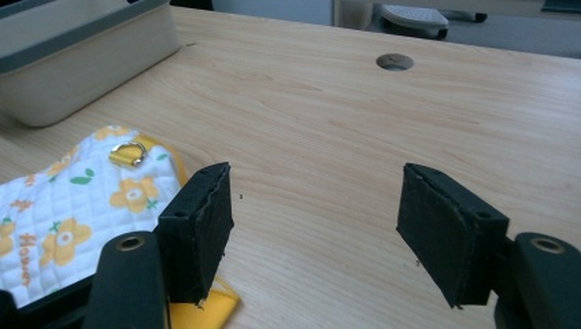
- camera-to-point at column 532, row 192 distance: 9 inches
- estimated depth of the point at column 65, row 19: 19 inches
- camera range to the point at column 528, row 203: 9 inches
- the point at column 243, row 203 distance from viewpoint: 10 inches
